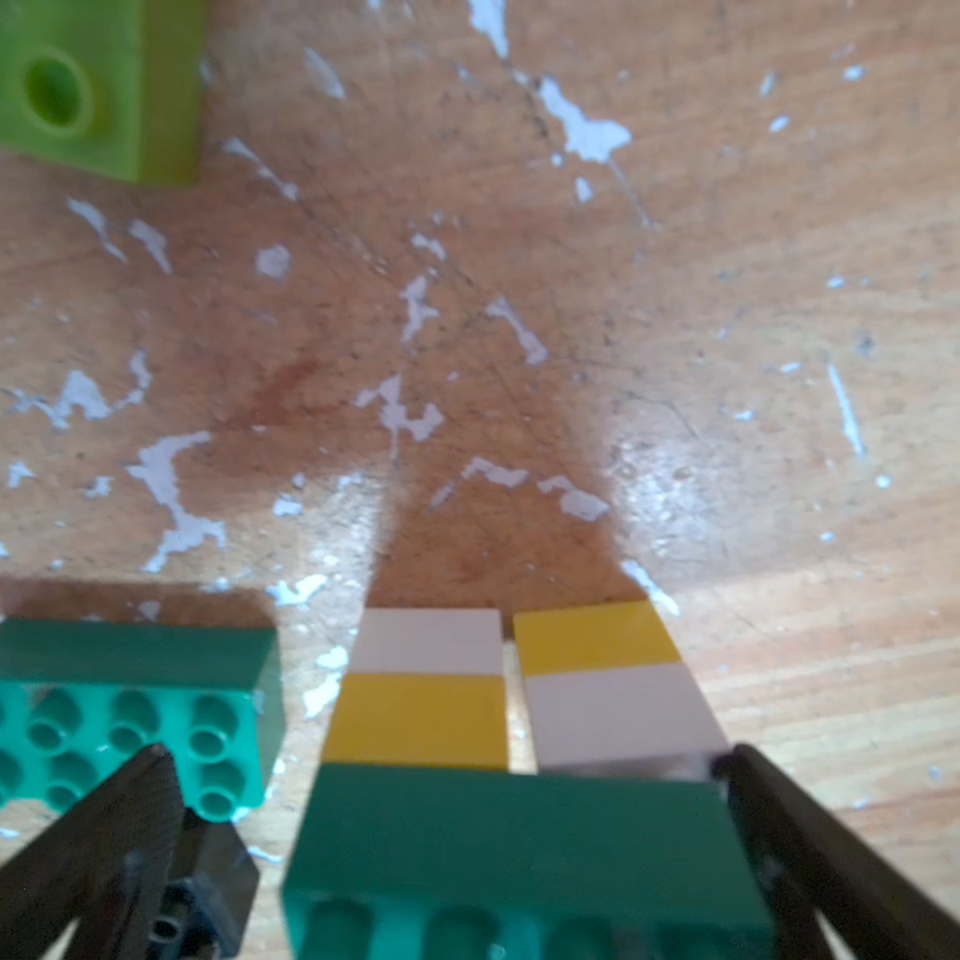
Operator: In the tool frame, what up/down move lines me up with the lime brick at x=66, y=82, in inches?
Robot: Go 3.9 in up.
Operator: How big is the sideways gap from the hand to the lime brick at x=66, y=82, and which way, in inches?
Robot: Around 2.0 in to the left.
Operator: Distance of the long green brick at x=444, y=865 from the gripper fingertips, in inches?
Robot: That's about 1.0 in.
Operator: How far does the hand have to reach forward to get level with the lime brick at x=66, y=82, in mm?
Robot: Roughly 25 mm ahead of the tips.
